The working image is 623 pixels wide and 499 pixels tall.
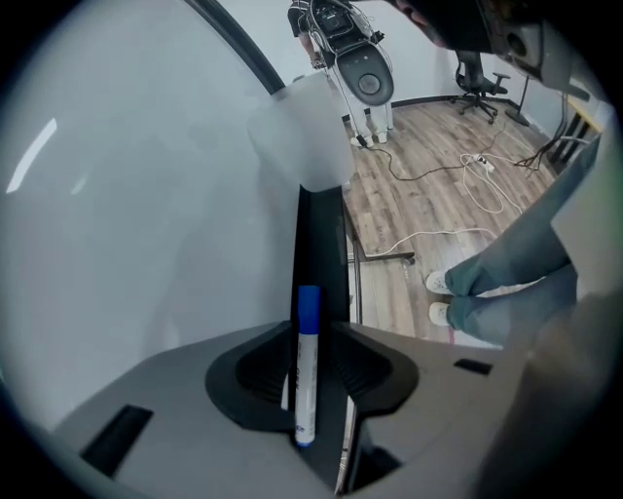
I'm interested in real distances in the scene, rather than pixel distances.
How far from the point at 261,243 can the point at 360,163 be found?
129.0 cm

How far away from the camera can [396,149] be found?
0.98 meters

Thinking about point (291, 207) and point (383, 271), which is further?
point (383, 271)

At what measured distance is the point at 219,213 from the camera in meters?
0.07

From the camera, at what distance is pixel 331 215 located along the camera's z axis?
14.7cm

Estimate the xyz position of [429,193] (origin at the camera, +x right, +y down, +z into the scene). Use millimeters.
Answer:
(782, -365, 778)

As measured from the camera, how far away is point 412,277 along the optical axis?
0.72 meters

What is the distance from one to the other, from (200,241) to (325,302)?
102 mm

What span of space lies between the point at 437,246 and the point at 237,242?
0.98 meters

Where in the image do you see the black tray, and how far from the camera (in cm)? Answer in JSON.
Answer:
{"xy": [318, 234], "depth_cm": 14.6}

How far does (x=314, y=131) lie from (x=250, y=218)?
8.7 centimetres

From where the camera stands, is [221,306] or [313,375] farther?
[313,375]

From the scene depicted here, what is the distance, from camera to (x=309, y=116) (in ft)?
0.29

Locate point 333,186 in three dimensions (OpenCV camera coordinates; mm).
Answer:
(25, -69, 154)

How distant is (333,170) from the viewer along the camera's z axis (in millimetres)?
136

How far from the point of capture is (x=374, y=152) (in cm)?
106.0

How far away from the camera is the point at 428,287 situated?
0.65 meters

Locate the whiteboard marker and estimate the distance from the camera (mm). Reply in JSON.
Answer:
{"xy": [306, 375], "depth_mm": 97}

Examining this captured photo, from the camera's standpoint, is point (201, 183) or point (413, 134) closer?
point (201, 183)
